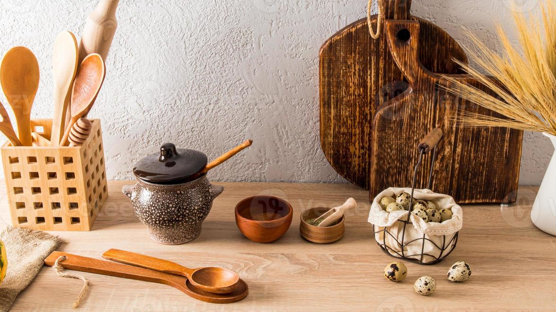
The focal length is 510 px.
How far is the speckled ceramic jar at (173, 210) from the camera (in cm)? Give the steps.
Opposite edges: (121, 189), (224, 189)
Actual size ≈ 15.5 cm
Size in the image = 224 - 121 = 103 px
Distance = focal length · actual size / size in the image = 510 · 15.5 / 103 = 76.7 cm
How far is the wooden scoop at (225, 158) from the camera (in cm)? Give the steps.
Opposite edges: (200, 172), (252, 141)
Actual size ≈ 9.4 cm
Size in the image = √((252 - 200)² + (172 - 141)²) = 61 px
Distance = focal length · actual size / size in the image = 510 · 9.4 / 61 = 78.6 cm
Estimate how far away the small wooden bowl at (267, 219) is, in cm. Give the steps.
Opposite edges: (234, 217), (292, 217)
Actual size ≈ 9.3 cm
Size in the image = 292 - 234 = 58 px
Distance = focal length · actual size / size in the image = 510 · 9.3 / 58 = 81.8 cm
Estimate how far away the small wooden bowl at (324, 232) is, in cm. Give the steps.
Opposite edges: (299, 225), (345, 225)
Actual size ≈ 7.2 cm
Size in the image = 345 - 299 = 46 px
Distance = focal length · actual size / size in the image = 510 · 7.2 / 46 = 79.8 cm
